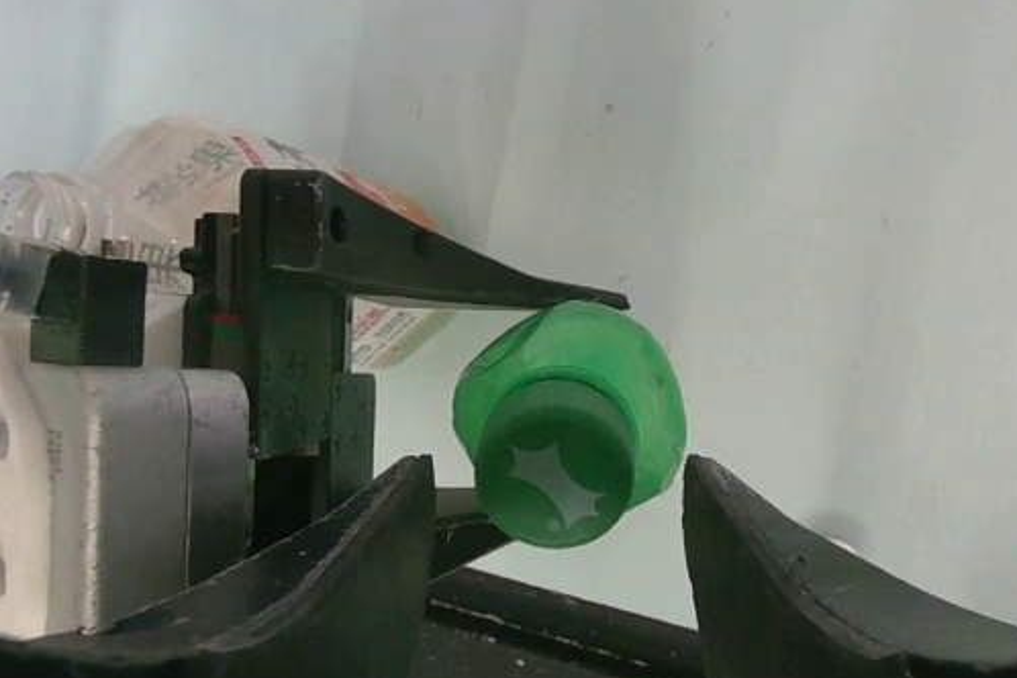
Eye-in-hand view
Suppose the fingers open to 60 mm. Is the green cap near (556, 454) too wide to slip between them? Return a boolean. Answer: False
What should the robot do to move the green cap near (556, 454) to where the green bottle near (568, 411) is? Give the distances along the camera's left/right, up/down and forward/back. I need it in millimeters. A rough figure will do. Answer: right by 2, up by 8, back by 2
